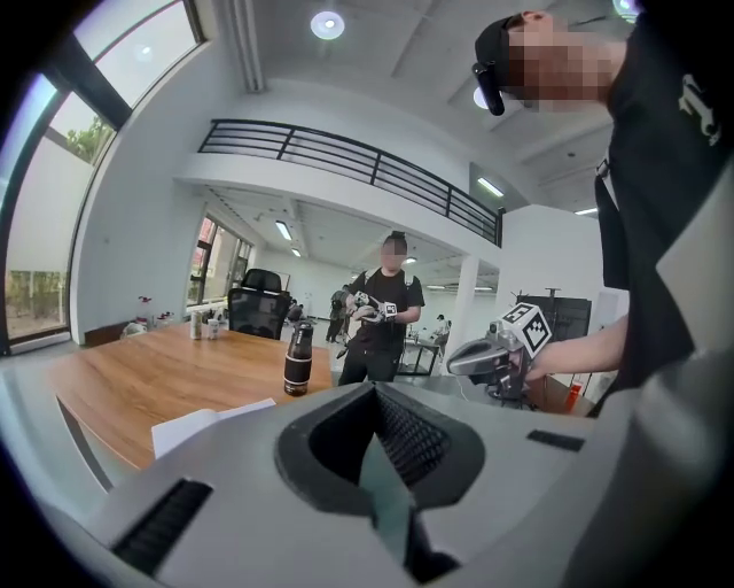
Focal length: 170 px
Operator: Let me know the depth of point 263,209. [metres] No need to be exact. Just the number.
Robot: 3.3
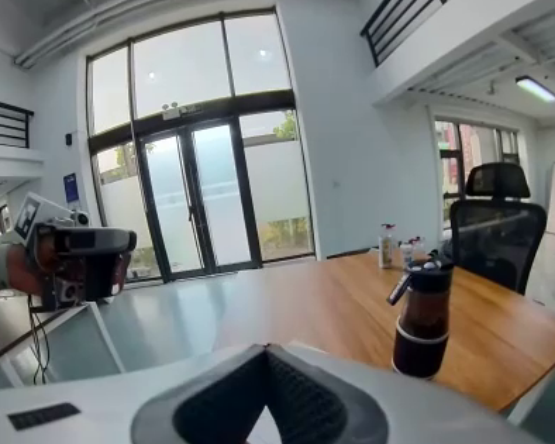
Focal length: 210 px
Operator: Let me know the depth of point 219,251. [metres] No need to be exact. Just the number.
Robot: 3.4
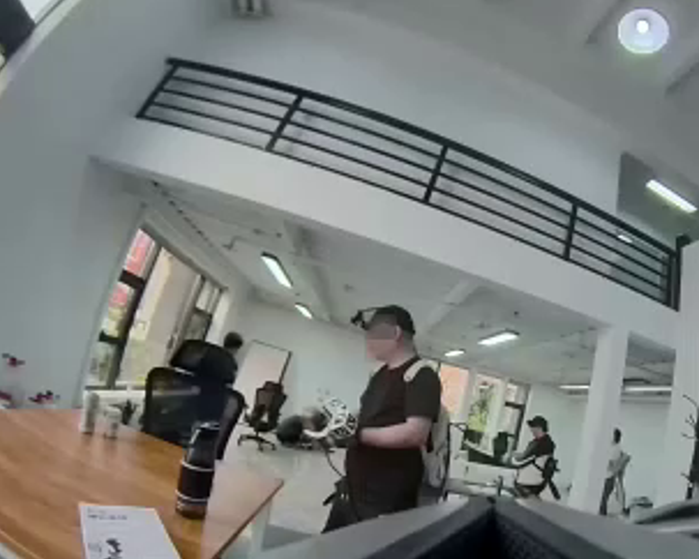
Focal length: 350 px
Operator: Let me know the depth of point 381,202. [metres] No need to be exact. Just the number.
Robot: 3.0
